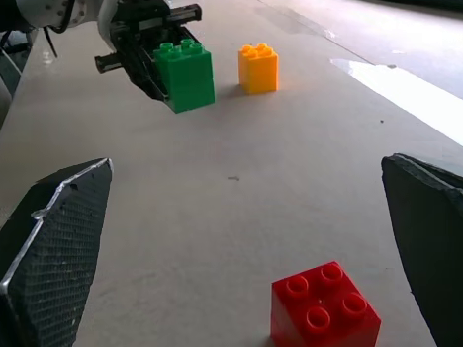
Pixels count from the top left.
I'm trying to figure out if the green cube @ (184, 65) or the red cube @ (324, 322) is closer to the camera. Which? Use a full sentence. -> Of the green cube @ (184, 65) and the red cube @ (324, 322), the shallower in depth is the red cube.
The green cube @ (184, 65) width in mm? No need to be exact. Use a full sentence. -> The green cube @ (184, 65) is approximately 33 mm in width.
